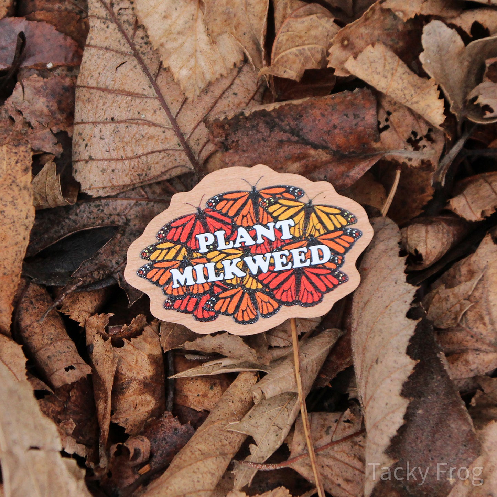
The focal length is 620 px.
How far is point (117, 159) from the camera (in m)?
0.200
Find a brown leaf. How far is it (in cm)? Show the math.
Pixel: (303, 137)
Opposite edges: (212, 137), (377, 136)
Span in pixels = sqrt((377 - 212)^2 + (137 - 136)^2) = 165 px
Real span: about 5.0 cm
Distance = focal length * real span / span in pixels = 620 * 5.0 / 165 = 18.8 cm
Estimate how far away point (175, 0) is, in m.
0.196
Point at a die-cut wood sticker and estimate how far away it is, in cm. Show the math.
Pixel: (249, 251)
Opposite edges: (124, 273), (370, 229)
Span in pixels = sqrt((370 - 124)^2 + (273 - 229)^2) = 250 px
Real span: about 7.6 cm
Distance = focal length * real span / span in pixels = 620 * 7.6 / 250 = 18.8 cm
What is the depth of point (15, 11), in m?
0.216
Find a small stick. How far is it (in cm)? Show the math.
Pixel: (391, 192)
Opposite edges: (384, 216), (400, 166)
Span in pixels = sqrt((400 - 384)^2 + (216 - 166)^2) = 52 px
Real span: about 1.6 cm
Distance = focal length * real span / span in pixels = 620 * 1.6 / 52 = 19.1 cm
